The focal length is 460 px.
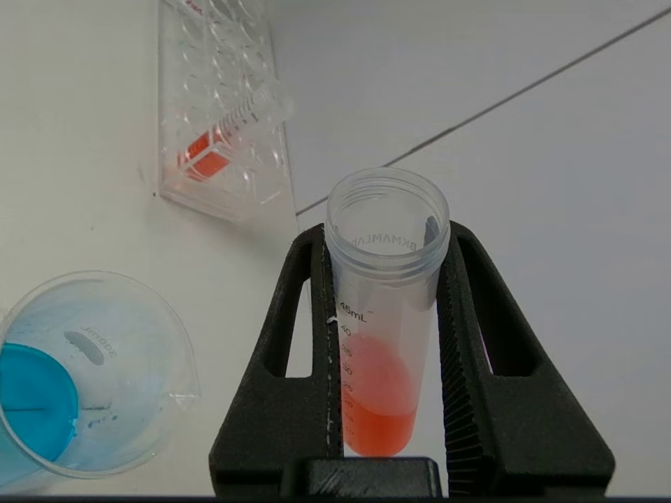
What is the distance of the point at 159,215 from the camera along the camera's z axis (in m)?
0.36

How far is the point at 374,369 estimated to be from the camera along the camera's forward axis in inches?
5.18

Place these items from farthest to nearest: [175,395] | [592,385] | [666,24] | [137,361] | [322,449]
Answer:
1. [666,24]
2. [592,385]
3. [137,361]
4. [175,395]
5. [322,449]

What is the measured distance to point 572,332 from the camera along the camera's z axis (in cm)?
31.8

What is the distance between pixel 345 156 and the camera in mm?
494

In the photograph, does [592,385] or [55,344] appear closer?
[55,344]

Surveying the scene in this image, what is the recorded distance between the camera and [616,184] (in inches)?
12.79

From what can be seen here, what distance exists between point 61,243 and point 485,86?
36.1cm

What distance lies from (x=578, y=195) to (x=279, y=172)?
31.1 cm

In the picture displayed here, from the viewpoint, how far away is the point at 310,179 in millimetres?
518

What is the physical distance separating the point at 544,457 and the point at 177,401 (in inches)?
6.75

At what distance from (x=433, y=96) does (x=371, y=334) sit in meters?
0.37

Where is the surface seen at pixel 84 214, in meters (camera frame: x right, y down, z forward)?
(-0.168, -0.025, 0.308)

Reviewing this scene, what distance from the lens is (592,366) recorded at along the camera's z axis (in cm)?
30.6

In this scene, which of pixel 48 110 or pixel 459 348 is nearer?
pixel 459 348

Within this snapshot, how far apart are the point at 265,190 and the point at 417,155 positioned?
0.16 meters

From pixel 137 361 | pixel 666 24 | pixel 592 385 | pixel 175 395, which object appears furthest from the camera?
pixel 666 24

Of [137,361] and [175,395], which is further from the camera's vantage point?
[137,361]

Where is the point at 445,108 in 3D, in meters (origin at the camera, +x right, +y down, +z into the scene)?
(0.105, -0.136, 0.431)

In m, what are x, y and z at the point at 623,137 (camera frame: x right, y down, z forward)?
(0.213, -0.084, 0.330)

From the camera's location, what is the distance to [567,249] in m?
0.33

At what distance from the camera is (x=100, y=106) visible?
353 mm

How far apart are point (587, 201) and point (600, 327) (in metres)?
0.09
